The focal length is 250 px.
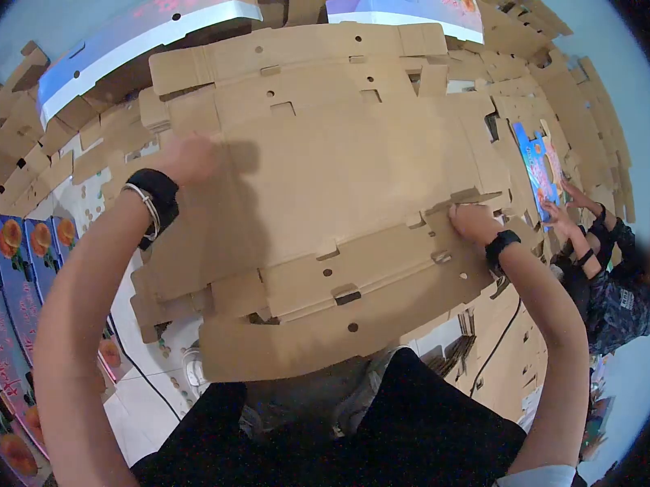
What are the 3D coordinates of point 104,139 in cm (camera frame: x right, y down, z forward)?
(-53.0, -25.1, 38.4)

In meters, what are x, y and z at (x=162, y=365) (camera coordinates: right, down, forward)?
(-0.363, 0.280, 0.425)

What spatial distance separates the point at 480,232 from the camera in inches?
14.84

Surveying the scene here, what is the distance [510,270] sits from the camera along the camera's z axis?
27.8 cm

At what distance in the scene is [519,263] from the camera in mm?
271

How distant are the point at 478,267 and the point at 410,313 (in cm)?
14.9

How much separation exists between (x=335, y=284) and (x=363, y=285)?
4.2 centimetres

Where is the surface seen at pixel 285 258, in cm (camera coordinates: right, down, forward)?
(-6.2, 2.4, 39.5)

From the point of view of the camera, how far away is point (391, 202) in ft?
1.441

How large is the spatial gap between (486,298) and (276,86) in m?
0.664

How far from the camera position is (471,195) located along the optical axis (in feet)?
1.515

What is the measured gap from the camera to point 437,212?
0.445m

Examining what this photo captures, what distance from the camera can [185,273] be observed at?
35.7cm

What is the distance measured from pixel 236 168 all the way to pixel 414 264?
32.6 centimetres

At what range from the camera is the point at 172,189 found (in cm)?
34.8

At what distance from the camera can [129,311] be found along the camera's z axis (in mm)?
403

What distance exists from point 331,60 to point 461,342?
2.475 feet
